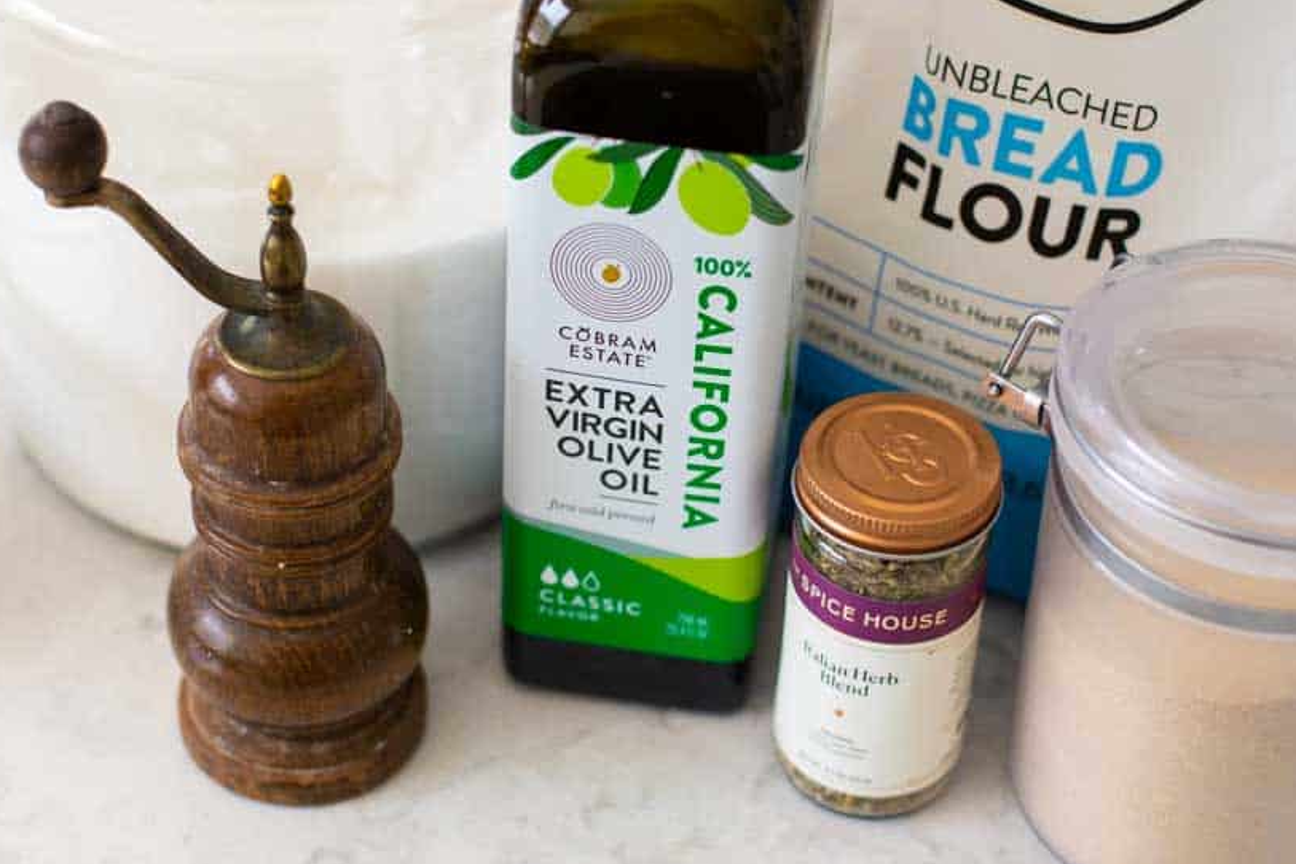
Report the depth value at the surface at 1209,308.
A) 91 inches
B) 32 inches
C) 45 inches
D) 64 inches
B) 32 inches

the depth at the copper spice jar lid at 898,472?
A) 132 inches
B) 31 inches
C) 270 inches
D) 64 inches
B) 31 inches

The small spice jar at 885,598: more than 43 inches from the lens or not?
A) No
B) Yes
A) No

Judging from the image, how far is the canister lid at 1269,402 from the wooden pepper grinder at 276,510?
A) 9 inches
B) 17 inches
A) 9 inches

